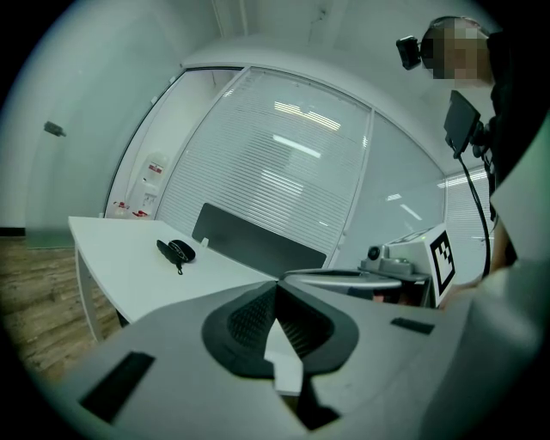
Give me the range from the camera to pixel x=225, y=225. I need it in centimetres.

68.3 centimetres

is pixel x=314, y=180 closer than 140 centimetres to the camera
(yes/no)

yes

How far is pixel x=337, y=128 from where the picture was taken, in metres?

0.784 metres

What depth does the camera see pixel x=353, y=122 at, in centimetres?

79.3 centimetres

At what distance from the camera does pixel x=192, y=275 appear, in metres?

0.402 metres

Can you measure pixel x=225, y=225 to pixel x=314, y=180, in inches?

22.7 inches

